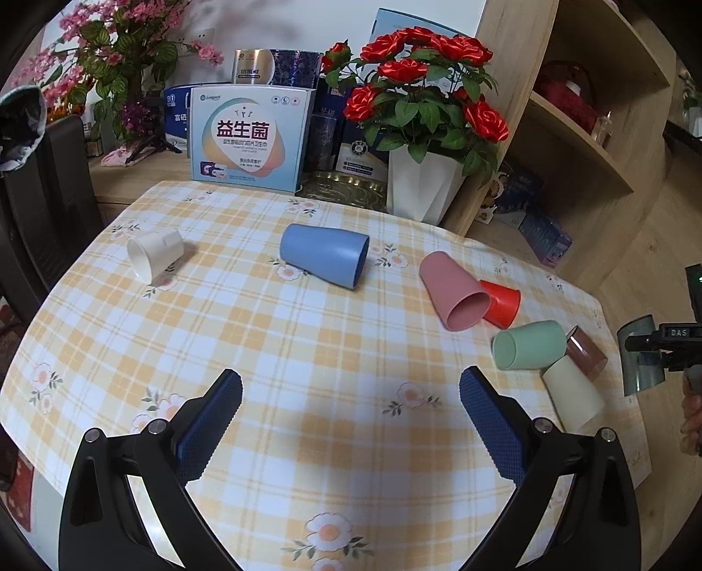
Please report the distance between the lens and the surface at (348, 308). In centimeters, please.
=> 33.7 cm.
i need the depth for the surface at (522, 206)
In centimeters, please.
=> 72.0 cm.
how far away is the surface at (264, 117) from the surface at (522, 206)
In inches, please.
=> 31.1 in.
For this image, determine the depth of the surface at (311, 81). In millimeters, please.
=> 477 mm.
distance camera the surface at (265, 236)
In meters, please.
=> 0.401 m.
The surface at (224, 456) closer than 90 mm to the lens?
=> No.
